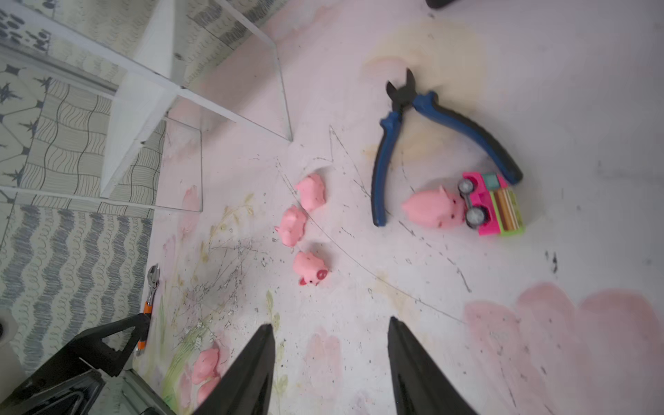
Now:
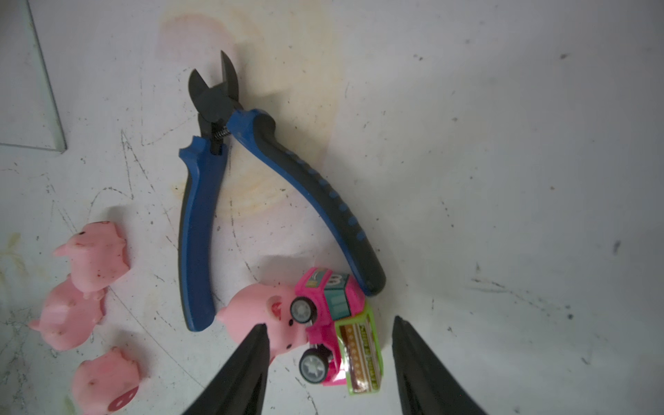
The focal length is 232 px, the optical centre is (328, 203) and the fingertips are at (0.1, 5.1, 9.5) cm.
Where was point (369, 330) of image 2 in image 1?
[514, 197]
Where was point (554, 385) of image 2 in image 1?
out of view
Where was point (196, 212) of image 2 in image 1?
[385, 153]
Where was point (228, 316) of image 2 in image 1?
[409, 204]
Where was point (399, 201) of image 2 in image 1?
[531, 132]
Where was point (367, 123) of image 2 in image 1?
[505, 91]
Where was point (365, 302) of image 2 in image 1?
[508, 187]
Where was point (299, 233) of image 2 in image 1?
[452, 163]
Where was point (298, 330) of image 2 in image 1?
[458, 206]
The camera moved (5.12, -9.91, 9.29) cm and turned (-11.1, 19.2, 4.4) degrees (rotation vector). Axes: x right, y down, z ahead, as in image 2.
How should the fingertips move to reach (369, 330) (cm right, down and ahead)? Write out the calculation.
In image 1: (514, 197)
Lens distortion: small
Corrected for the turn = (514, 197) rotated by (11.1, -19.2, -4.4) degrees = (411, 146)
Shift in y = 146 − 330 = -184 px
Pixels from centre = 146 − 203 = -57 px
Depth = (focal length × move down − pixels from centre × move ahead) ÷ shift = (232 × (-9.91) − (-57) × 9.29) ÷ (-184) = (-2299.12 − (-529.53)) ÷ (-184) = -1769.59 ÷ (-184) = 9.6 cm
Right of the camera ≈ 1.7 cm
Down from the camera ≈ 4.9 cm
Offset = (right, down, depth) − fingertips = (1.7, 4.9, 9.6) − (0.1, 5.1, 9.5) = (1.6, -0.2, 0.1) cm
Between the fingers? yes
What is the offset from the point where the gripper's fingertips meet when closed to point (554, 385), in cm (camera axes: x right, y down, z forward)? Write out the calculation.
In image 1: out of view, so can't triangulate
Depth by eye ≈ 9.9 cm
Right of the camera ≈ 9.6 cm
Down from the camera ≈ 7.3 cm
Offset = (right, down, depth) − fingertips = (9.6, 7.3, 9.9) − (0.1, 5.1, 9.5) = (9.5, 2.2, 0.4) cm
Between the fingers? no
